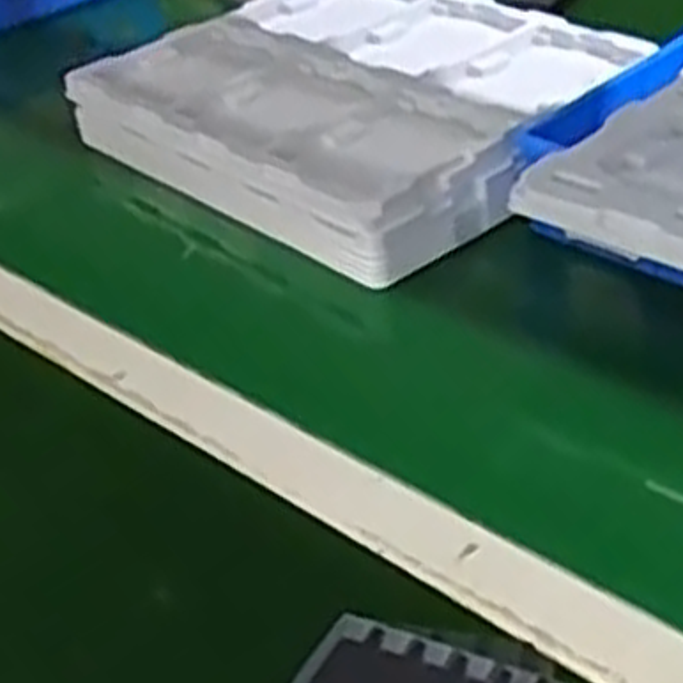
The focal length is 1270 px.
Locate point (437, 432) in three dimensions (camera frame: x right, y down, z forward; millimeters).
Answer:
(56, 53, 738)

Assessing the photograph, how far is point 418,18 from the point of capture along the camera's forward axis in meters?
0.984

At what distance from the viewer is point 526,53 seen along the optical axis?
0.900 meters

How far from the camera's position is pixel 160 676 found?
49.2 cm

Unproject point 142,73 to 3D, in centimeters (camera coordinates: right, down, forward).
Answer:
(-14.8, -19.8, 97.4)

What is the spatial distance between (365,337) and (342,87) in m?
0.194

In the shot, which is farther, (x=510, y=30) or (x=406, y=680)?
(x=510, y=30)

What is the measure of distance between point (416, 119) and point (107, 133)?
0.767 ft

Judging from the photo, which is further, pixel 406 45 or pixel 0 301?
pixel 406 45

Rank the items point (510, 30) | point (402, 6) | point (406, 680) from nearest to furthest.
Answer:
point (406, 680) < point (510, 30) < point (402, 6)

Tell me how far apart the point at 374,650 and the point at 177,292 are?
37.1 cm

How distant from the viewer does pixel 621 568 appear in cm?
67.6

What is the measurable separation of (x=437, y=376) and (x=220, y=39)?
38.2 centimetres

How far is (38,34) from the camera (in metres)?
1.283

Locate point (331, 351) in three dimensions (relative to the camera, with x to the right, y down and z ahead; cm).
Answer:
(-0.6, 0.6, 78.1)

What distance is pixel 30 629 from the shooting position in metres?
0.517

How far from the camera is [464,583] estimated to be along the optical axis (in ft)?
1.709

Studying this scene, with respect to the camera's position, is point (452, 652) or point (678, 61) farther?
point (678, 61)

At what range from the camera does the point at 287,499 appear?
579mm

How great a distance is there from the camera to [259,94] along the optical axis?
903 millimetres

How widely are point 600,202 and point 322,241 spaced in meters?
0.192

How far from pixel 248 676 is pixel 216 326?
346 millimetres

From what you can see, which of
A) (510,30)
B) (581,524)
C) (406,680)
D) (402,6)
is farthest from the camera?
(402,6)
